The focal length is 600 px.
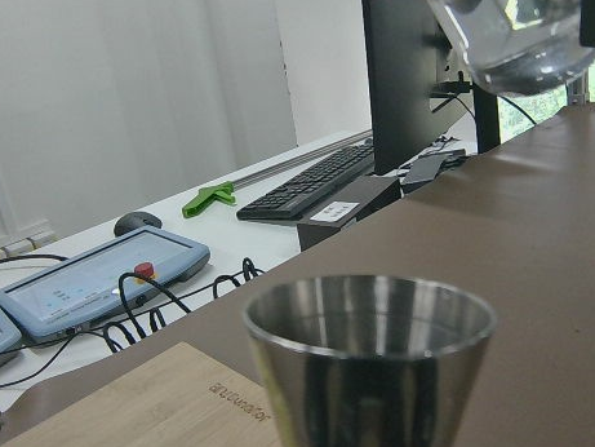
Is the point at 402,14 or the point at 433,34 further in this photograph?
the point at 433,34

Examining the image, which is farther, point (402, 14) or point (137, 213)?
point (137, 213)

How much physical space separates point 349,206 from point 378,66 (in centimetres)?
24.6

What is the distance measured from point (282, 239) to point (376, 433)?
0.958 m

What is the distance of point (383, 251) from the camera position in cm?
72.8

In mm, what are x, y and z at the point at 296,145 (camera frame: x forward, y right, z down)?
(2433, -5, -318)

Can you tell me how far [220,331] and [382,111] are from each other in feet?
1.386

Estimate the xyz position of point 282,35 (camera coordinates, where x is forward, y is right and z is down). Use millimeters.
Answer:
(2276, -59, -721)

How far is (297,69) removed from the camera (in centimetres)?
236.2

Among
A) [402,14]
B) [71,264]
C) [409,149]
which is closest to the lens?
[402,14]

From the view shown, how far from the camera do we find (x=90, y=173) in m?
2.581

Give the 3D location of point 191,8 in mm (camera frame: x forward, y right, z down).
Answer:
(2425, -432, -878)

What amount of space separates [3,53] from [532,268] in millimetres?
2232

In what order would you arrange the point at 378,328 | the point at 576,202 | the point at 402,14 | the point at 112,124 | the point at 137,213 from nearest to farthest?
the point at 378,328
the point at 576,202
the point at 402,14
the point at 137,213
the point at 112,124

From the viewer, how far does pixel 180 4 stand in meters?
2.430

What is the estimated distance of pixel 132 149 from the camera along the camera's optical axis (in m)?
2.689

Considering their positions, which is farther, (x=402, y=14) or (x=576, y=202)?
(x=402, y=14)

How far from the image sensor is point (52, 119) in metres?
2.431

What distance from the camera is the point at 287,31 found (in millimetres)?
2294

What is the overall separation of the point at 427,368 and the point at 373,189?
961 mm

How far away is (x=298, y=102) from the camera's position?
2.400 meters

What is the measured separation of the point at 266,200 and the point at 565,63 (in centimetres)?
101.4

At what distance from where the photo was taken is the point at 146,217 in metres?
1.207
